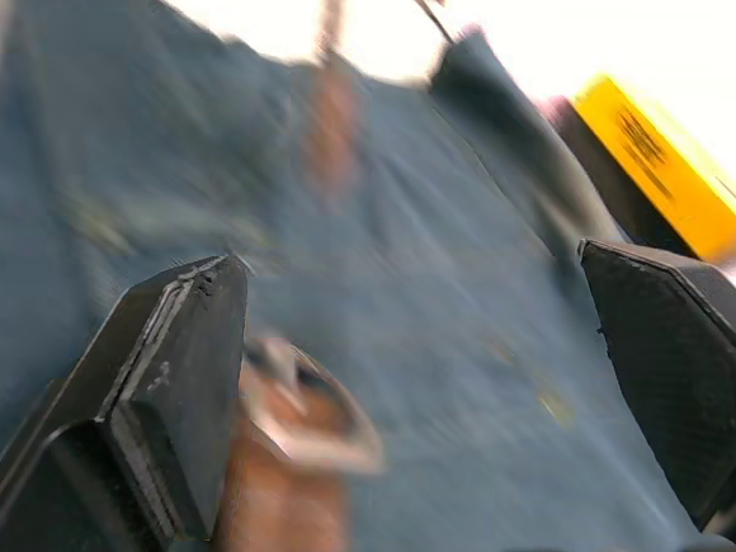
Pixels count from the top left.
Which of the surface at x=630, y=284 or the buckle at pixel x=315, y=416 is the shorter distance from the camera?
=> The surface at x=630, y=284
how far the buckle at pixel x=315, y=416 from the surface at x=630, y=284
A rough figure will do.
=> 91 mm
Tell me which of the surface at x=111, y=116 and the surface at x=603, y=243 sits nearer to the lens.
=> The surface at x=603, y=243
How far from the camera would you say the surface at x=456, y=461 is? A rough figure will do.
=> 157 mm
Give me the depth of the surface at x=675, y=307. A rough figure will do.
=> 72 mm
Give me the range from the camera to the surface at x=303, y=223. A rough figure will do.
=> 188 mm
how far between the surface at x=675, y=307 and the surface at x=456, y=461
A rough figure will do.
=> 102 mm
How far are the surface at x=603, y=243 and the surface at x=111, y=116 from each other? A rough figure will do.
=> 156 mm
